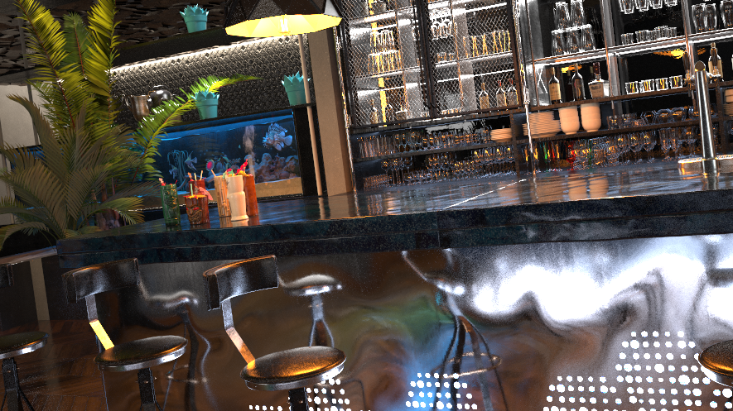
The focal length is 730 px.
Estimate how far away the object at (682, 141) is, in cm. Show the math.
Edges: (681, 126), (681, 155)
True size ≈ 20.9 cm
Size in pixels = 155 - 126 = 29 px
Distance = focal length × true size / size in pixels = 730 × 20.9 / 29 = 526.1 cm
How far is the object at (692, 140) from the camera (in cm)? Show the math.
Edges: (693, 126), (690, 155)
True size ≈ 21.1 cm
Size in pixels = √((693 - 690)² + (155 - 126)²) = 29 px
Distance = focal length × true size / size in pixels = 730 × 21.1 / 29 = 531.1 cm
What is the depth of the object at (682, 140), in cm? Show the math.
Edges: (681, 126), (682, 155)
True size ≈ 21.2 cm
Size in pixels = √((682 - 681)² + (155 - 126)²) = 29 px
Distance = focal length × true size / size in pixels = 730 × 21.2 / 29 = 533.7 cm
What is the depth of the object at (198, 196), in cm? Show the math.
Edges: (194, 173), (192, 224)
True size ≈ 25.3 cm
Size in pixels = √((194 - 192)² + (224 - 173)²) = 51 px
Distance = focal length × true size / size in pixels = 730 × 25.3 / 51 = 362.1 cm
